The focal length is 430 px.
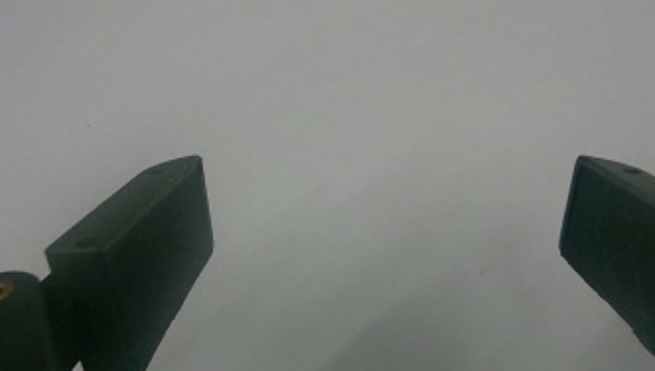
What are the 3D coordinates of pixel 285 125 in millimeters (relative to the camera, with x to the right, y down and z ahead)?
(-18, -26, 191)

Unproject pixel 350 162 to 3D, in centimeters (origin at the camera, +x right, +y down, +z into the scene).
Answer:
(0.9, -0.9, 17.1)

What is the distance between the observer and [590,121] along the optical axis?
162 mm

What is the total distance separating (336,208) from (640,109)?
0.418 feet

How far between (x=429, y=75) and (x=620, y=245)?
0.133 m

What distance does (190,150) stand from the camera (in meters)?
0.192

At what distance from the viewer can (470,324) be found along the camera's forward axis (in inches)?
4.91

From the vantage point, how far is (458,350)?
0.397ft

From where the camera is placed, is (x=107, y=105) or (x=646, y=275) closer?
(x=646, y=275)

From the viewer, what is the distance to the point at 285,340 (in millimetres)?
133

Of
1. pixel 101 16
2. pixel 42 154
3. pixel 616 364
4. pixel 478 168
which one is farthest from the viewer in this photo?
pixel 101 16

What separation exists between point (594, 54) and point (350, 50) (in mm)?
114

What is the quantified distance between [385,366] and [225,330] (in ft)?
0.171

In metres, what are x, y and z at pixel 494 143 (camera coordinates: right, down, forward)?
(0.066, -0.017, 0.164)

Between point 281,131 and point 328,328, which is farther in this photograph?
point 281,131

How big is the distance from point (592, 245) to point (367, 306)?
69 millimetres

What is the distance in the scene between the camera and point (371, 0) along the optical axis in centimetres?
24.1

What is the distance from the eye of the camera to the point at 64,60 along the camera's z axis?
25.8 centimetres

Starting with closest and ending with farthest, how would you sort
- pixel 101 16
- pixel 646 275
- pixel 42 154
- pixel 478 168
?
pixel 646 275 < pixel 478 168 < pixel 42 154 < pixel 101 16

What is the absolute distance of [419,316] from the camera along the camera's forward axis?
0.129 meters

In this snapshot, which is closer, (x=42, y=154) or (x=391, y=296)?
(x=391, y=296)

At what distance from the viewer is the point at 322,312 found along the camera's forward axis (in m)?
0.136

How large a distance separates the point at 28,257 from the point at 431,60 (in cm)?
18.8
